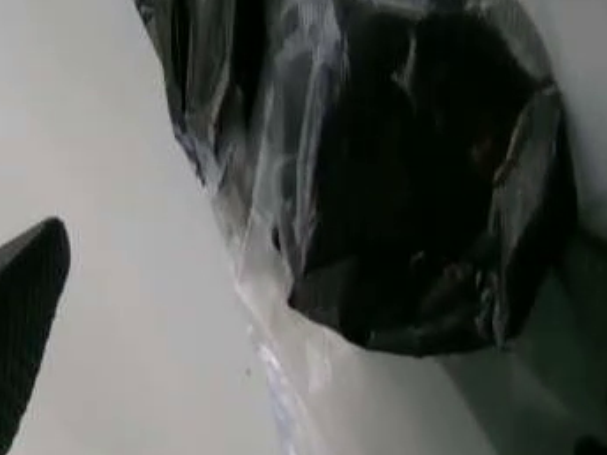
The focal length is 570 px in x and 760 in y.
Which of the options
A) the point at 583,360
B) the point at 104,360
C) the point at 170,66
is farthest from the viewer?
the point at 104,360

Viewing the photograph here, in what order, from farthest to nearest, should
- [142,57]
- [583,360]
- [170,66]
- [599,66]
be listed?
[142,57] → [170,66] → [583,360] → [599,66]

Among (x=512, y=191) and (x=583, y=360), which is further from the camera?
(x=583, y=360)

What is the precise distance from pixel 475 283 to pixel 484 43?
0.031 metres

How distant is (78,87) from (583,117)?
19.2cm

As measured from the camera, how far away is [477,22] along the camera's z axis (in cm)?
9.7

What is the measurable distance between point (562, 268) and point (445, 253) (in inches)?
0.97

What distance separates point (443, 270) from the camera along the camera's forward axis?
108 mm

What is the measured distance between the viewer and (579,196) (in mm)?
106

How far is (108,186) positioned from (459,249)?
0.179 metres

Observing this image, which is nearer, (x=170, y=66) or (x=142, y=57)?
(x=170, y=66)

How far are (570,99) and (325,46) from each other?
0.042 m

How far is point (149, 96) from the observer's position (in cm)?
21.0

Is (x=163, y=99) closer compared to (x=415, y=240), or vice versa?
(x=415, y=240)

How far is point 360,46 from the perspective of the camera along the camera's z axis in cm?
10.2

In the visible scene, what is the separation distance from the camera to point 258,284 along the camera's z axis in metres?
0.162

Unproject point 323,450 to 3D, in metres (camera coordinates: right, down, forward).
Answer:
(0.006, 0.053, 0.181)

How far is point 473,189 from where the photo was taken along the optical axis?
0.104 meters

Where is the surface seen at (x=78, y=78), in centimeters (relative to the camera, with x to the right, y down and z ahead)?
(-9.3, -4.6, 22.6)

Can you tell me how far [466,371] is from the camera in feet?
0.469

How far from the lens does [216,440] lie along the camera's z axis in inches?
10.90

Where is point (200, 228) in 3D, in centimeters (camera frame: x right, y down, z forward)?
(-4.2, 0.0, 22.4)

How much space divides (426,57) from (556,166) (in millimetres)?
26
